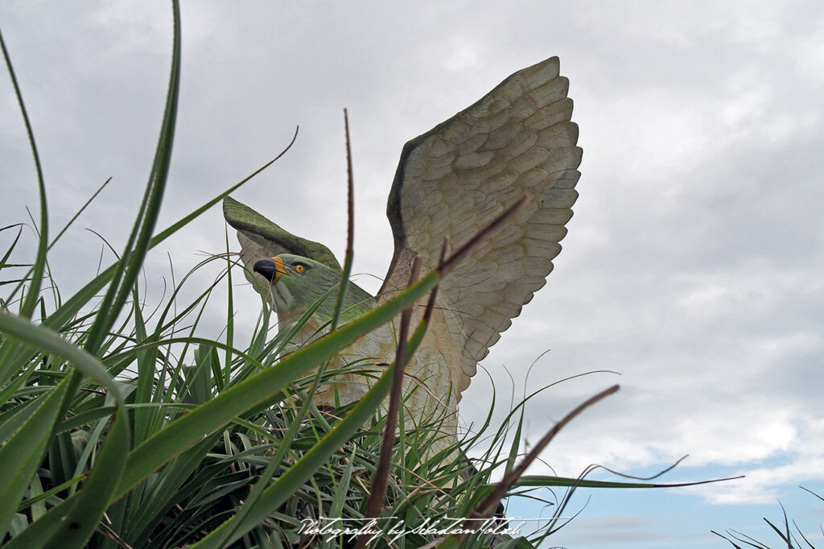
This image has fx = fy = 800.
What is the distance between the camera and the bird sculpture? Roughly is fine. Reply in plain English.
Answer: 4.0 m, roughly.
